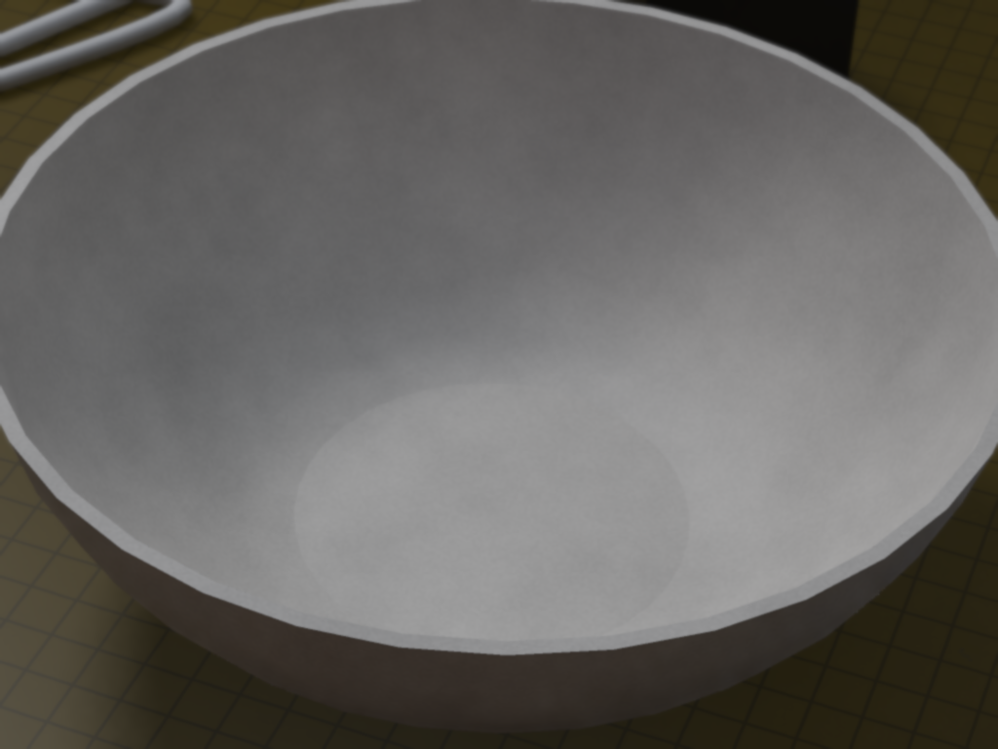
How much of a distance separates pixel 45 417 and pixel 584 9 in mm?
149

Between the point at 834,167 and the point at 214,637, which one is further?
the point at 834,167

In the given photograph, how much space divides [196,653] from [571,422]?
0.10m

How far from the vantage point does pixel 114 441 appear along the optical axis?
501 millimetres

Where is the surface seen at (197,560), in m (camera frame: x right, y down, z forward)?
(-0.057, 0.035, 0.493)

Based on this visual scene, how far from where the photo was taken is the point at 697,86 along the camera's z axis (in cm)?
54.8

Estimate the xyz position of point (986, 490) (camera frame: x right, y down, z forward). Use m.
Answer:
(0.100, 0.024, 0.533)

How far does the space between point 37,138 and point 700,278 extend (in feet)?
0.56

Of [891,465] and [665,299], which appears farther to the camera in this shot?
[665,299]

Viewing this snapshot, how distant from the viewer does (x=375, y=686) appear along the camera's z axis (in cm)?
42.0

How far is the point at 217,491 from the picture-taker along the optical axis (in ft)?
1.69

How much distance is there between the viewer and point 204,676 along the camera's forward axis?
0.49m

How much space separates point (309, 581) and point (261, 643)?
8.2 centimetres

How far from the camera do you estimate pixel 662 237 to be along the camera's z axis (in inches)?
21.83

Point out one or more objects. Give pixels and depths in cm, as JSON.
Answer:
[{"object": "bowl", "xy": [497, 353], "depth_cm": 55.3}]

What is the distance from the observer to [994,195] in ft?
2.00

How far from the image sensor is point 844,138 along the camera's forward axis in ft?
1.74

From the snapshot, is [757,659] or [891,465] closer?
[757,659]
